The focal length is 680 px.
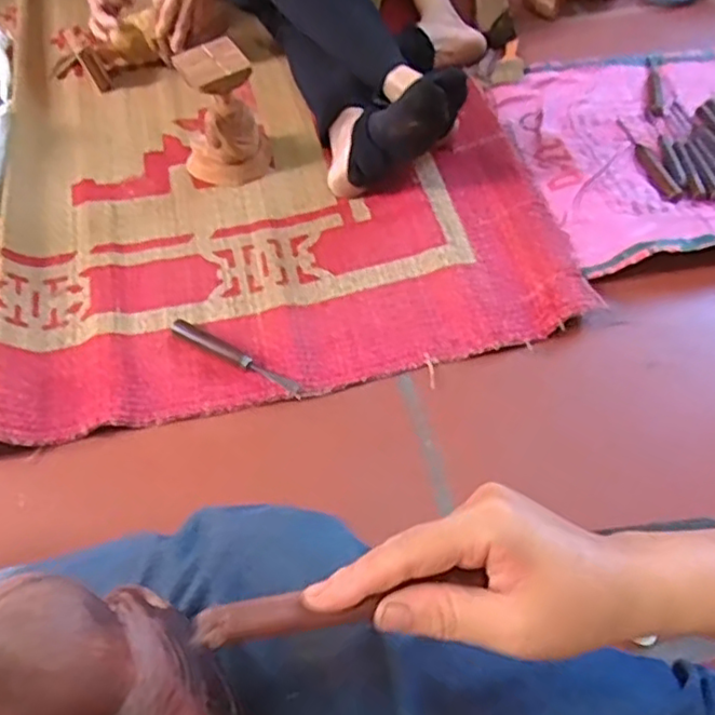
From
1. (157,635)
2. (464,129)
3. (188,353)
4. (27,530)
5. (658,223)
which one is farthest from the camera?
(464,129)

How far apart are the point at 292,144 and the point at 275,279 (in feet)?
0.944

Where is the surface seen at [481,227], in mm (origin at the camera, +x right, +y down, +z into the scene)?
(161, -170, 891)

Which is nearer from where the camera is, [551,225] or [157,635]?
[157,635]

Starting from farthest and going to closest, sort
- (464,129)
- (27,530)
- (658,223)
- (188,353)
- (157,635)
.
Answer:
(464,129), (658,223), (188,353), (27,530), (157,635)

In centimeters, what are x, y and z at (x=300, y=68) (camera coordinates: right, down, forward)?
(-8.7, -44.4, 105.1)

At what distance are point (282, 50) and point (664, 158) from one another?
61.3 centimetres

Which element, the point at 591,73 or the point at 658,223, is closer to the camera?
the point at 658,223

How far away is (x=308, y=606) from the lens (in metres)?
0.277

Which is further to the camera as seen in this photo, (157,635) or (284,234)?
(284,234)

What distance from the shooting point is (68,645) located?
0.227 meters

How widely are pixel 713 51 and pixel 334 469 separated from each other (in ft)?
3.385

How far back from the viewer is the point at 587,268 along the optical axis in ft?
2.748

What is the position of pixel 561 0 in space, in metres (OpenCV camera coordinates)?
(0.346, -0.606, 1.161)

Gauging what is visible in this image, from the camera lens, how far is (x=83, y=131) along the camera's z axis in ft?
3.364

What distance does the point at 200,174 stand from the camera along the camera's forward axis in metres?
0.964

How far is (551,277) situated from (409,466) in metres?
0.292

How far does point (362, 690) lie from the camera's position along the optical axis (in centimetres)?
37.4

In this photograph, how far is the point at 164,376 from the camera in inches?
30.10

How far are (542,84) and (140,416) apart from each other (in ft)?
2.550

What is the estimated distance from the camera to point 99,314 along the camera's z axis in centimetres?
81.1

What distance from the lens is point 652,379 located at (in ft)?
2.583

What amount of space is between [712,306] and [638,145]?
29.3cm
